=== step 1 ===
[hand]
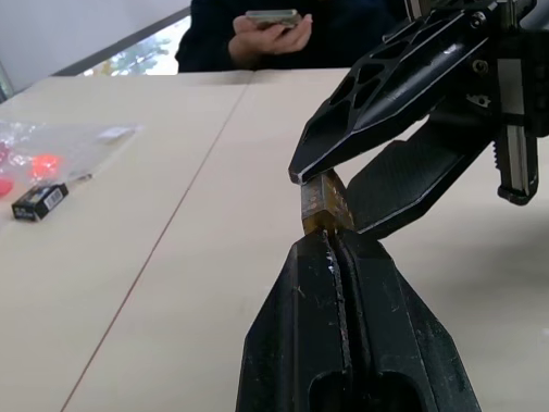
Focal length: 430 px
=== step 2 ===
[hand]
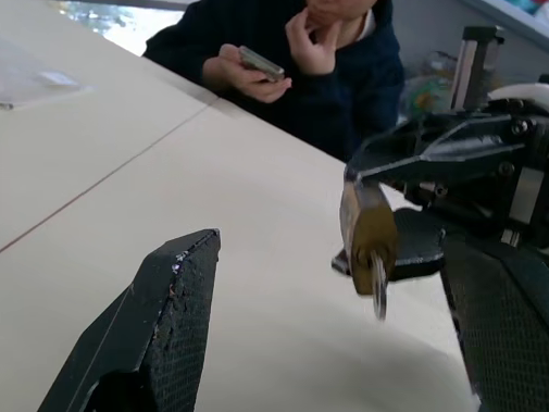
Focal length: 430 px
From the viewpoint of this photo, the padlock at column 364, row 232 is 9.7 centimeters away.
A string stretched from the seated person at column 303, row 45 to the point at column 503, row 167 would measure 63.4 centimeters.
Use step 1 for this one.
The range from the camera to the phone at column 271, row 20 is 62.7 centimeters.
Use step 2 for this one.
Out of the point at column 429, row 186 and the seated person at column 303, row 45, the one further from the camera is the seated person at column 303, row 45.
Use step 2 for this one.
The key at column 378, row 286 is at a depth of 10.3 centimeters.
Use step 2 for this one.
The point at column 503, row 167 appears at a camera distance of 14.0 centimeters.
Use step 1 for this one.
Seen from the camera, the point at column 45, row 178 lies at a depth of 44.4 centimeters.
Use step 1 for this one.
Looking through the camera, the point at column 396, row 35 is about 12.6 centimeters away.
